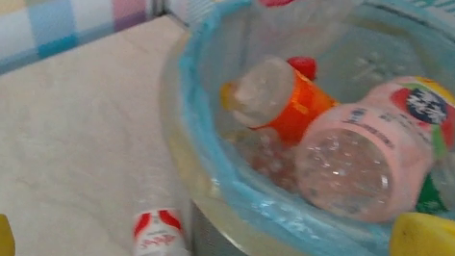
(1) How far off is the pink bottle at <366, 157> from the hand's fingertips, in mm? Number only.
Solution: 138
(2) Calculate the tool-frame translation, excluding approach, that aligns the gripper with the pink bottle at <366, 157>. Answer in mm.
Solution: right by 88, then down by 47
